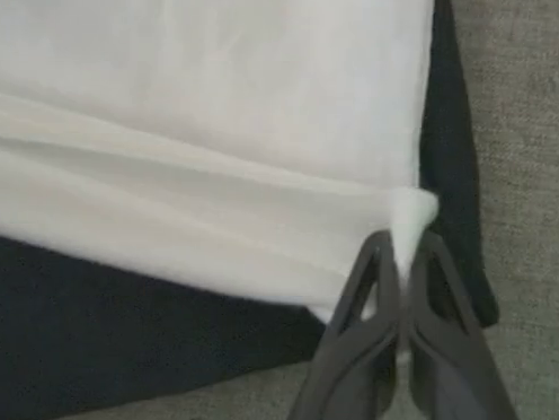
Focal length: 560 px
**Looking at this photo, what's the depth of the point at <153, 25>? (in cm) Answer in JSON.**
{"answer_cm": 14.5}

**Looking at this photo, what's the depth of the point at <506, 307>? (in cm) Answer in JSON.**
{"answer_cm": 11.8}

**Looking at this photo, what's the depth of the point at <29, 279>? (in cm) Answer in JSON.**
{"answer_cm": 14.0}

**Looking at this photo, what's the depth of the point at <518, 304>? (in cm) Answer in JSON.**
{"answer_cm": 11.7}

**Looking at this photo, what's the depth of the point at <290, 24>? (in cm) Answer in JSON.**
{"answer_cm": 13.4}

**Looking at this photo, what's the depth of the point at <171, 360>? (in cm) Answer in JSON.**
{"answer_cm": 13.4}

